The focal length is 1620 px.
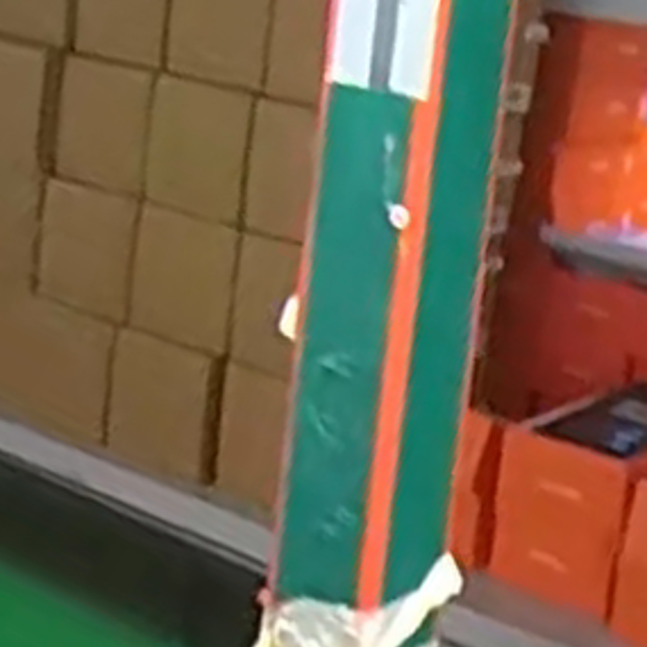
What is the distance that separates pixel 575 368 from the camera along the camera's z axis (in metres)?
1.38

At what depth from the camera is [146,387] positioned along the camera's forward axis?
135.6 cm

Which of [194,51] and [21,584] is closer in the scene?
[194,51]

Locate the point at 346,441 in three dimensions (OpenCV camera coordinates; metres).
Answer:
(0.008, 0.038, 0.535)

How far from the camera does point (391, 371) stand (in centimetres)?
51.7

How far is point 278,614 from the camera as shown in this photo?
0.56 metres

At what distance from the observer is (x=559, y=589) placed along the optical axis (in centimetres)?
110.2

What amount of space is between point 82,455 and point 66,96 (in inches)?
11.90

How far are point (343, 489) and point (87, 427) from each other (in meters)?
0.86

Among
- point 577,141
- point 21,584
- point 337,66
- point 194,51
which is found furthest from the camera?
point 21,584

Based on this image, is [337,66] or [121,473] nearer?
[337,66]

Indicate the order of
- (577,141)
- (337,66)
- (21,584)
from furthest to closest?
(21,584) > (577,141) > (337,66)

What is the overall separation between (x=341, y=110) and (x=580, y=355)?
0.90 meters

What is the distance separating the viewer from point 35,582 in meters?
1.70

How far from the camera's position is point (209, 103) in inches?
50.91

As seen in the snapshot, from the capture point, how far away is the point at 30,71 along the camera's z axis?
4.371 ft

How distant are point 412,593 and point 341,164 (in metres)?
0.15

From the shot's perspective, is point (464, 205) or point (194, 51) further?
point (194, 51)

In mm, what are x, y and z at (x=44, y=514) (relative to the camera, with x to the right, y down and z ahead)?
(-275, 188, 1669)

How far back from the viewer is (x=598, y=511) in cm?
108.6

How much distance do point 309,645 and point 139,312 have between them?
0.80 metres

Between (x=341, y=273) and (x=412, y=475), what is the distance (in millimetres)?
70

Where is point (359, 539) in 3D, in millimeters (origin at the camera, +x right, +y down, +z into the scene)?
(12, 69, 532)
